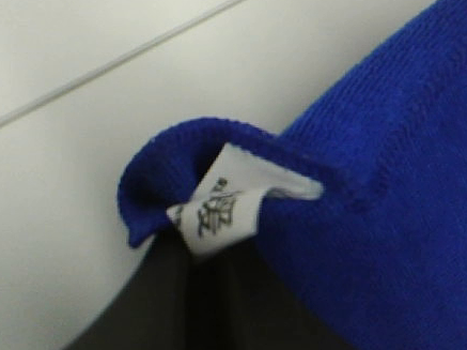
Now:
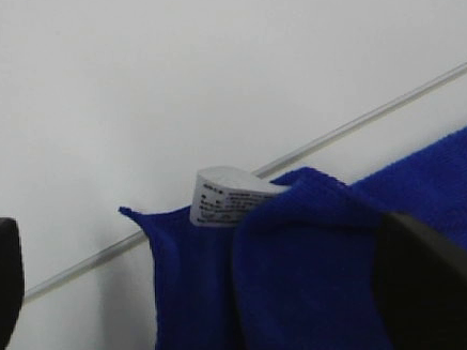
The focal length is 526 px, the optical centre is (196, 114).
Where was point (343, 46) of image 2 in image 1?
out of view
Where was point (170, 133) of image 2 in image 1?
[9, 41]
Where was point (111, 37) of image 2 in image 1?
out of view
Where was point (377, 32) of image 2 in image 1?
out of view
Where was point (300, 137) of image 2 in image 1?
[122, 49]
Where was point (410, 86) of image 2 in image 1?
[210, 9]
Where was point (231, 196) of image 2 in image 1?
moved
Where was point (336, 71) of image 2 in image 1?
out of view
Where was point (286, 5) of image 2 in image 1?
out of view
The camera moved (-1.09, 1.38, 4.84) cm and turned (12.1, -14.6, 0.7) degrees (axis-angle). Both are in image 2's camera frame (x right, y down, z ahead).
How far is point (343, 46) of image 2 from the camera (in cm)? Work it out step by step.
Match in image 1: out of view, so can't triangulate
Depth by eye ~ 22.8 cm
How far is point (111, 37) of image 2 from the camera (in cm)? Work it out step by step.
Match in image 1: out of view, so can't triangulate
Depth by eye ~ 25.8 cm
